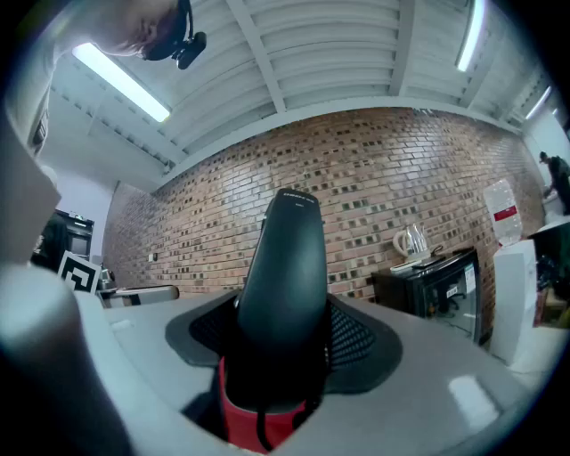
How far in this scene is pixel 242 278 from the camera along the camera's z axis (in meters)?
0.889

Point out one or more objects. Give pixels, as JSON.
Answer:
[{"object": "handset", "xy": [287, 276]}]
